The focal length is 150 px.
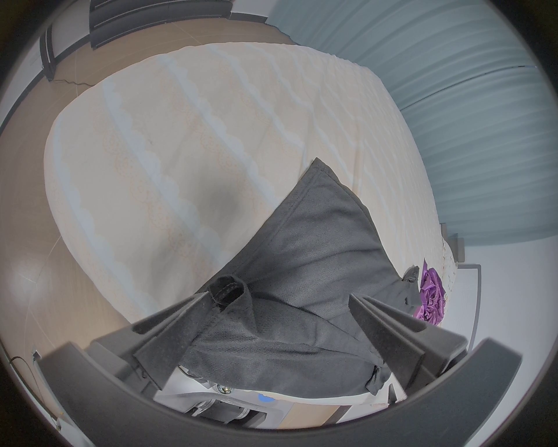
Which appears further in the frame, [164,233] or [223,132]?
[223,132]

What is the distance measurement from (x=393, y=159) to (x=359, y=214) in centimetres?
34.9

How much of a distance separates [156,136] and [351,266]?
0.268 m

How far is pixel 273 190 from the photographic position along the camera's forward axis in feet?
0.527

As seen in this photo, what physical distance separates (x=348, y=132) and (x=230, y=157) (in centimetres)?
25.6

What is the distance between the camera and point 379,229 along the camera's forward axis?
0.271m

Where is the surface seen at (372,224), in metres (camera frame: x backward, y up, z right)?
(-0.224, -0.002, 0.154)

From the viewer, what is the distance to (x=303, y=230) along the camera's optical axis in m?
0.162

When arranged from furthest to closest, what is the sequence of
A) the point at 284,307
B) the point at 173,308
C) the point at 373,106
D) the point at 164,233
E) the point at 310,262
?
1. the point at 373,106
2. the point at 310,262
3. the point at 284,307
4. the point at 164,233
5. the point at 173,308

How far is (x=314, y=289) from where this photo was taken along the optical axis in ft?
0.521

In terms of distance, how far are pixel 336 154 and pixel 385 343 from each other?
0.828ft

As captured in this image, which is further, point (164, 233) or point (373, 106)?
point (373, 106)

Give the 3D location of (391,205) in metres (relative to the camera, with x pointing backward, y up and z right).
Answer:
(-0.315, 0.045, 0.275)

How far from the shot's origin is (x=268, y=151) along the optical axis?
0.164m

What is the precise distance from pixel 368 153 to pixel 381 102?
49.9 cm

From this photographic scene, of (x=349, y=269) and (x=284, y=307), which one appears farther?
(x=349, y=269)

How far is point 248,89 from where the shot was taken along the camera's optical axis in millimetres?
156

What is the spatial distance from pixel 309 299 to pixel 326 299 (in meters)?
0.028

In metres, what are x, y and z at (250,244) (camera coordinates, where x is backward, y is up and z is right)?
(-0.139, -0.020, -0.026)

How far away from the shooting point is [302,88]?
0.211 m

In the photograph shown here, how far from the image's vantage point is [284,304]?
13.8cm

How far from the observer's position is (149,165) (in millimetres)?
100

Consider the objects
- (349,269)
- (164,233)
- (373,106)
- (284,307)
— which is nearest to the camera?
(164,233)
